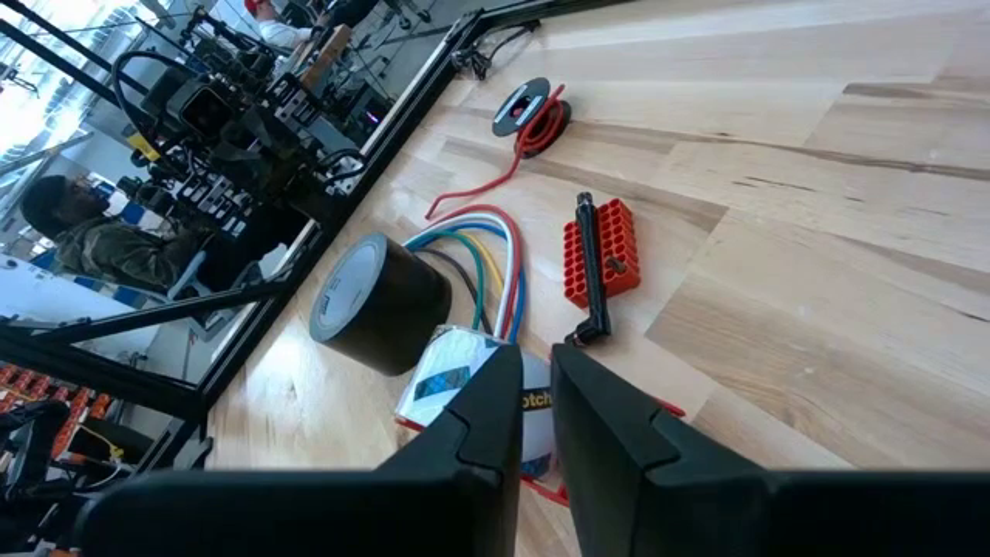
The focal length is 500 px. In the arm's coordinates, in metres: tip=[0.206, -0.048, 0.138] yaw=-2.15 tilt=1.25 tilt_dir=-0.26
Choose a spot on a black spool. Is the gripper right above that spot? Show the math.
Black spool: pixel (382, 300)
Spot straight below the gripper: (791, 517)
Error right in the picture ≈ -0.208 m
Error up in the picture ≈ 0.188 m
Picture right, in the arm's axes = (cos(yaw), sin(yaw)) = (cos(-2.15), sin(-2.15)) = (-0.547, -0.837)
Picture up, in the arm's axes = (-sin(yaw), cos(yaw)) = (0.837, -0.547)
Move = error right · picture right + error up · picture up = -0.208 · (-0.547, -0.837) + 0.188 · (0.837, -0.547) = (0.271, 0.071) m
Target = tip + move = (0.206, -0.048) + (0.271, 0.071) = (0.477, 0.023) m
Length of the move = √(0.271² + 0.071²) = 0.280 m
Lined up (within 0.02 m)? 0.280 ≥ 0.02, so no
